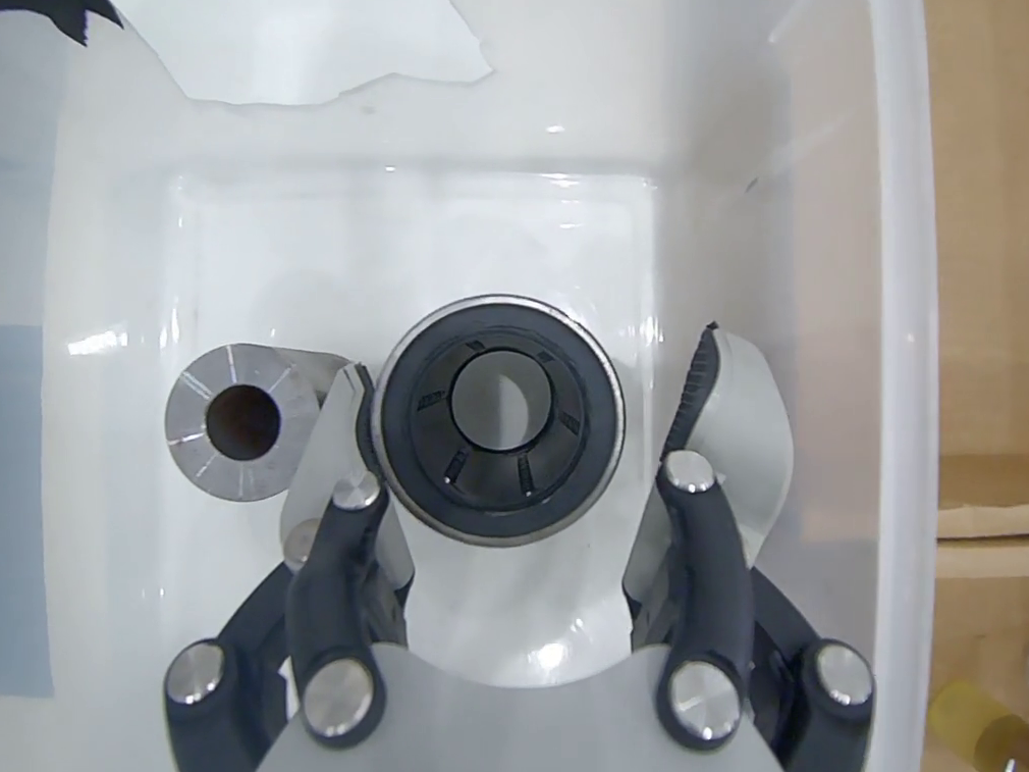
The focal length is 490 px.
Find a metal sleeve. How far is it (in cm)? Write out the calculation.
Location: (237, 425)
Edge pixels: (204, 492), (273, 348)
Apparent span = sqrt((273 - 204)^2 + (492 - 348)^2) = 160 px
Physical span ≈ 3.8 cm
Distance from the camera = focal length * physical span / apparent span = 490 * 3.8 / 160 = 11.6 cm
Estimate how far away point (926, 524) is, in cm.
7.4
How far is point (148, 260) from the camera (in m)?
0.16
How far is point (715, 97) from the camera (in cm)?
12.4
